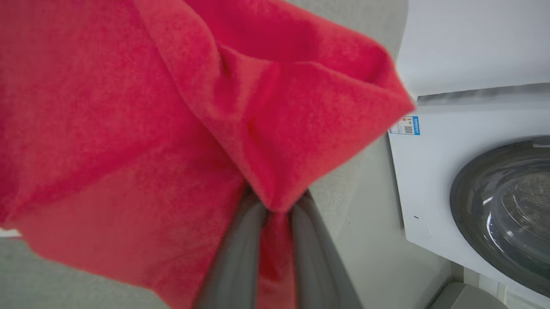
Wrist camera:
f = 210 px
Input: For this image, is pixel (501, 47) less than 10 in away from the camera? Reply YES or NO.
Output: NO
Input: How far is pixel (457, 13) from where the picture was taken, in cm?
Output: 42.9
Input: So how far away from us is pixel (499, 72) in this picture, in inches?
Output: 19.6
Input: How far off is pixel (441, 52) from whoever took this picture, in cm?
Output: 53.1
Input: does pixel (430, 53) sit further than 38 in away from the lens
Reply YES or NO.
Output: NO
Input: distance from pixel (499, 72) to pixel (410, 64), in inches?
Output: 8.1
